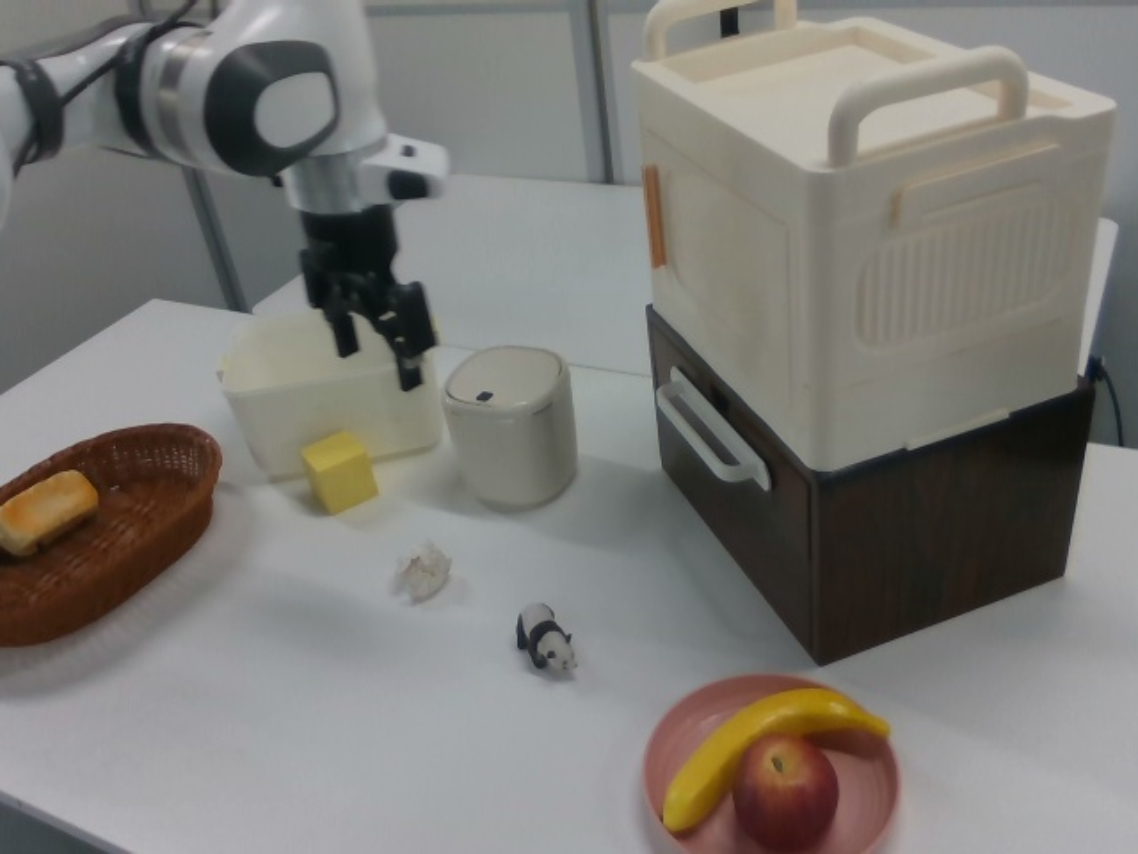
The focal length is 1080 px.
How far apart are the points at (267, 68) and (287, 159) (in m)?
0.064
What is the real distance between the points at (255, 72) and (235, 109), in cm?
2.8
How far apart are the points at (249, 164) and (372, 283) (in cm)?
17.0
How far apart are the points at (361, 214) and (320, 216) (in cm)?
3.4
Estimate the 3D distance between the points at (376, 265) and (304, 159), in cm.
10.5
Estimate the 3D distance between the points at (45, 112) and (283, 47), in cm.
16.3
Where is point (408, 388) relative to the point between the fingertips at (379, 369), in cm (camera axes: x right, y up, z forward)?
3.1, -1.9, -3.4
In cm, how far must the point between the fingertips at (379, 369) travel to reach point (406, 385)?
5.0
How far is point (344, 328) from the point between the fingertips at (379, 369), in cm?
5.2
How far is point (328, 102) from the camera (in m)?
0.768
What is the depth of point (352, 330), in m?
0.994
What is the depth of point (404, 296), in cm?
87.8
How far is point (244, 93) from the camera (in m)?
0.715
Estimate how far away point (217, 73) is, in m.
0.710
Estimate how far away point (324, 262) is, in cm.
87.9
